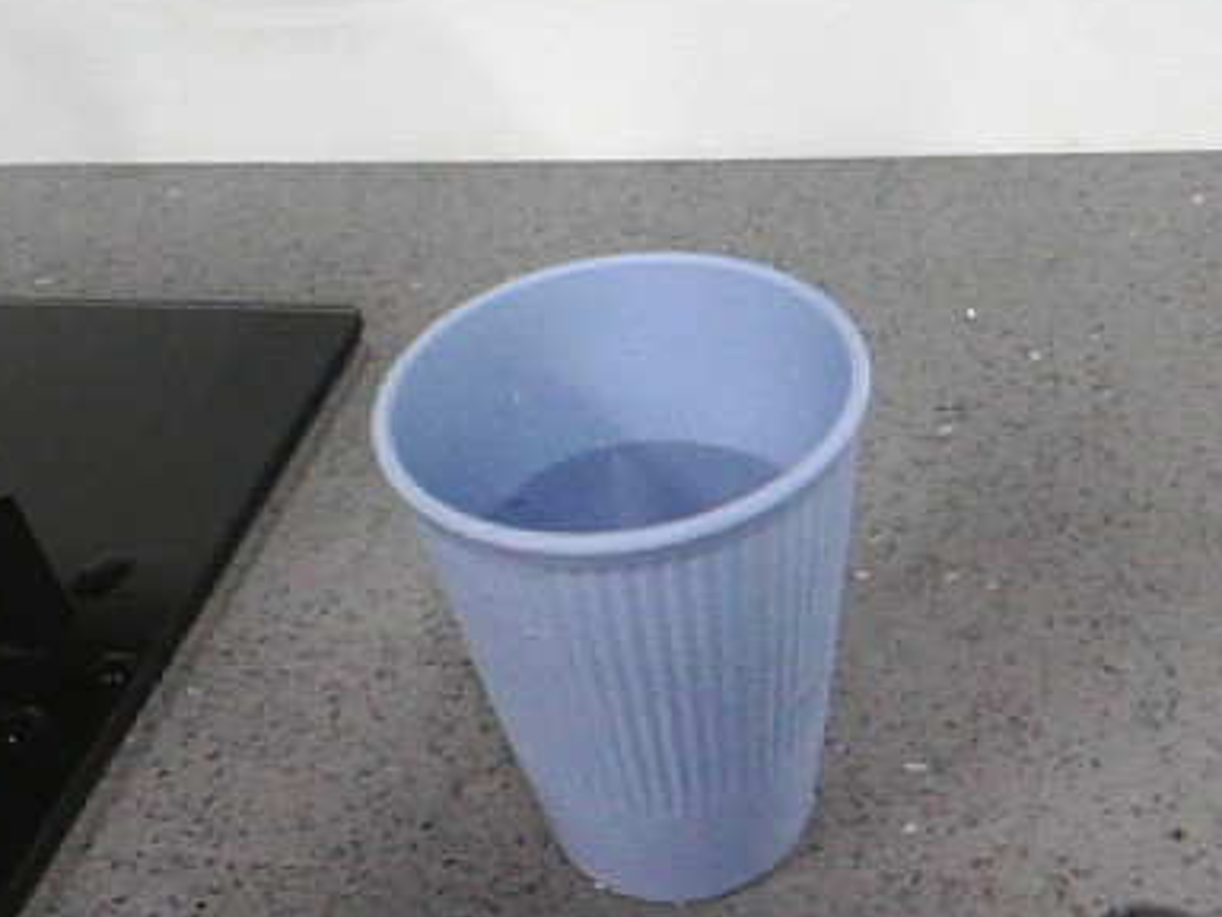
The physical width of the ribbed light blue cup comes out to 71mm.
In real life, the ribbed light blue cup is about 116mm long.
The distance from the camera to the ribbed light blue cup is 301mm.
